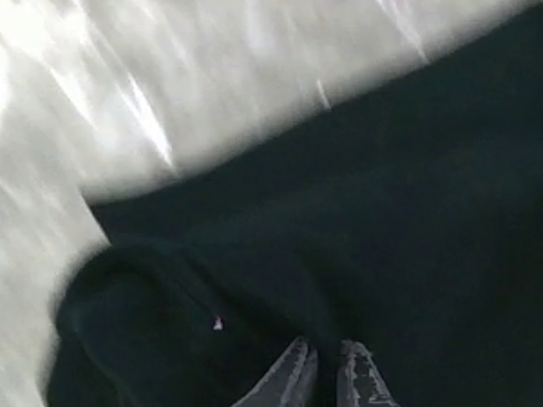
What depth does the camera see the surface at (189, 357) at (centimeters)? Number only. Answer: 21.5
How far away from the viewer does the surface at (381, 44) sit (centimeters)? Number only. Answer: 26.8
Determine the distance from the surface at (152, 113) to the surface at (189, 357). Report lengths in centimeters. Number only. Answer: 8.8
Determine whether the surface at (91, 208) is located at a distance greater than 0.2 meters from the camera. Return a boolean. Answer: true
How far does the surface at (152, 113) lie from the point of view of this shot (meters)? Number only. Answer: 0.254
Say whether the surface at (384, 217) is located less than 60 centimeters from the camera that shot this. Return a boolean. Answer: true
